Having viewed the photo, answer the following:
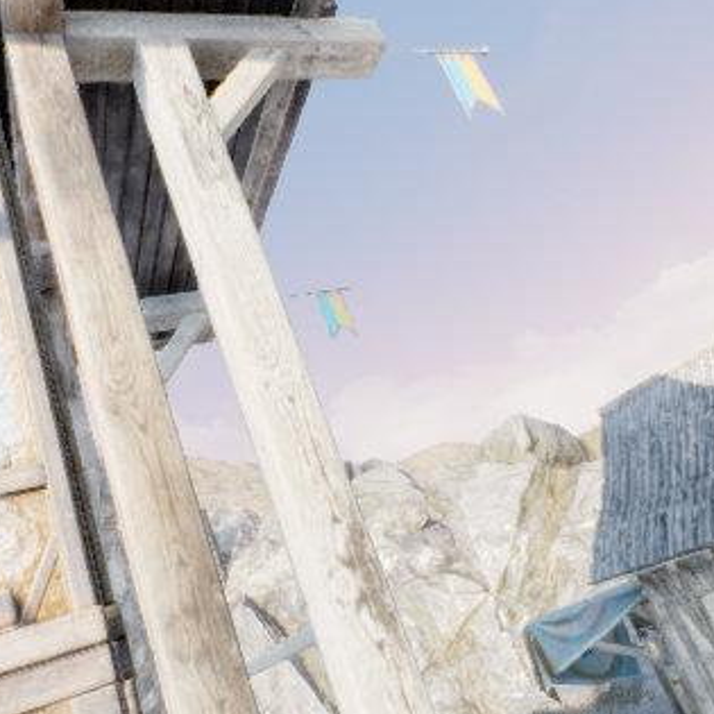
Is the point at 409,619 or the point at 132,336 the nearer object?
the point at 132,336

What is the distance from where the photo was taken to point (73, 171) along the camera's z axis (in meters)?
3.12

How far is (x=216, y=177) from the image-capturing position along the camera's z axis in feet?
11.1

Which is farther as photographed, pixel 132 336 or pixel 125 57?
pixel 125 57

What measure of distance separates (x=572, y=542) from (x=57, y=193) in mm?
33593

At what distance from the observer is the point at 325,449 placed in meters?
2.89

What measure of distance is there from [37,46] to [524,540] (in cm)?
3371

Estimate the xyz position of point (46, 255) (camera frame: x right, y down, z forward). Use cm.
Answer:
(-210, -68, 483)

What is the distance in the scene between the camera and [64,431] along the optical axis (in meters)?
2.78

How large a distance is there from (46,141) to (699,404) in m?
11.9

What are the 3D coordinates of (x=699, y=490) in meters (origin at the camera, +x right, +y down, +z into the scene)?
(5.27, 2.10, 11.39)

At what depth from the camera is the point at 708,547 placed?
34.9 ft

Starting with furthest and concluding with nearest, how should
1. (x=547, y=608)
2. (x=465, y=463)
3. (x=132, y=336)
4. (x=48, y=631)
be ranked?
(x=465, y=463), (x=547, y=608), (x=132, y=336), (x=48, y=631)

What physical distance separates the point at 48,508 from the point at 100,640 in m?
0.52

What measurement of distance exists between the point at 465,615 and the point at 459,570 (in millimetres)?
2402

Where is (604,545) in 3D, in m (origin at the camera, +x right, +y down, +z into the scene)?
(4.22, 3.27, 12.54)

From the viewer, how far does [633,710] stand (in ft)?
63.0

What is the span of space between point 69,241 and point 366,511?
135 ft

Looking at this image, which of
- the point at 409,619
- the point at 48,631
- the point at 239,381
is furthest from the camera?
the point at 409,619

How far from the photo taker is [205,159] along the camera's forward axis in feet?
11.2

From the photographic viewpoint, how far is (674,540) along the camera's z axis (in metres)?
11.2

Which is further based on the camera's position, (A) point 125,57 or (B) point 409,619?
(B) point 409,619

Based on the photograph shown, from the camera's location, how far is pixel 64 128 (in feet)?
10.6
